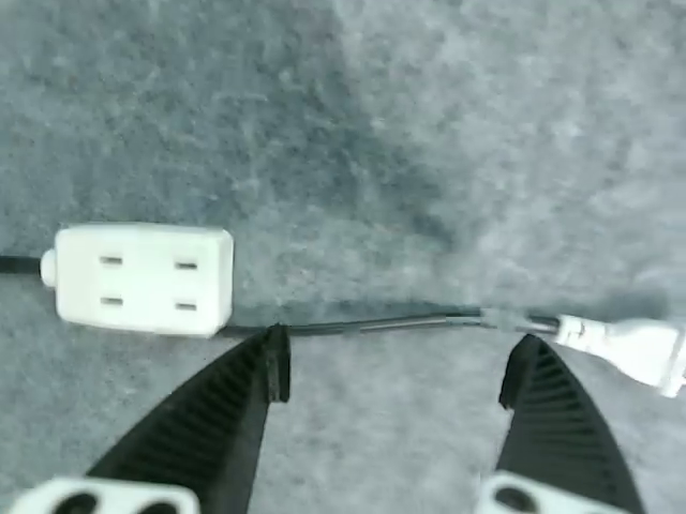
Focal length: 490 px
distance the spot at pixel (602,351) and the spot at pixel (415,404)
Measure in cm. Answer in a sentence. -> Measured point to point, the spot at pixel (602,351) and the spot at pixel (415,404) are 6.4cm apart.
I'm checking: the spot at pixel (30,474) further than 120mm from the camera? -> yep
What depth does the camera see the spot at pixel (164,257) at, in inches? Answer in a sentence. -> The spot at pixel (164,257) has a depth from the camera of 5.8in.
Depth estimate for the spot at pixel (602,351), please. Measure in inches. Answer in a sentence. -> Relative to the camera, the spot at pixel (602,351) sits at a depth of 6.3in.
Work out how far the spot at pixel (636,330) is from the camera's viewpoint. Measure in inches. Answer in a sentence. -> In this image, the depth of the spot at pixel (636,330) is roughly 6.3in.
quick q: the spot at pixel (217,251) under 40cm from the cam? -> yep
